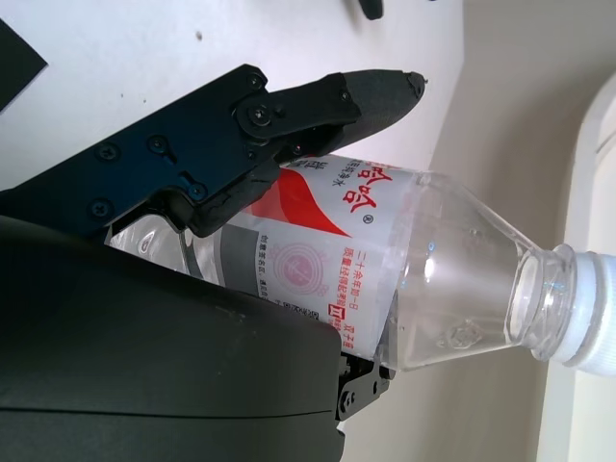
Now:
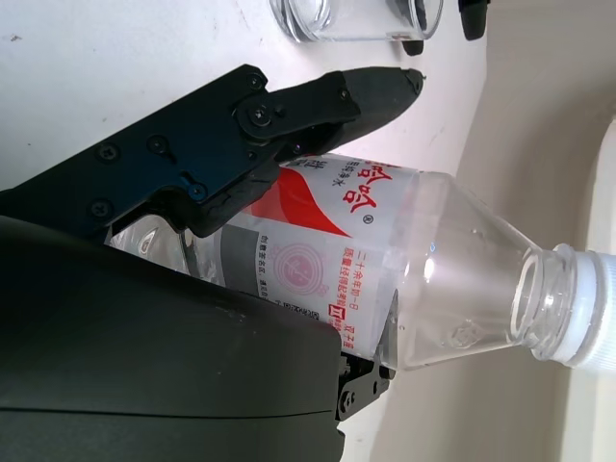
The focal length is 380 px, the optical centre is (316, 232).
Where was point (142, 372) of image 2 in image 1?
on the gripper
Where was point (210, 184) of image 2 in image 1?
on the gripper
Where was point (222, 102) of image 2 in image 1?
on the gripper
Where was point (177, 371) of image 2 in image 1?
on the gripper
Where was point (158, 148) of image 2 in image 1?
on the gripper
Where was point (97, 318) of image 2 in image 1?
on the gripper
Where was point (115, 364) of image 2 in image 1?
on the gripper
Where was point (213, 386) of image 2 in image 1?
on the gripper
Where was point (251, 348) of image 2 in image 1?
on the gripper
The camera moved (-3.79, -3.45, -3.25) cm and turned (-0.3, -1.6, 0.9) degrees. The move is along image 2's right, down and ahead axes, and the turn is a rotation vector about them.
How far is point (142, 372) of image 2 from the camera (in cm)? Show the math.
Match in image 1: it moves with the camera, so can't triangulate
Depth by eye ≈ 5.5 cm
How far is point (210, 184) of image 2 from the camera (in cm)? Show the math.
Match in image 1: it moves with the camera, so can't triangulate
Depth by eye ≈ 7.5 cm
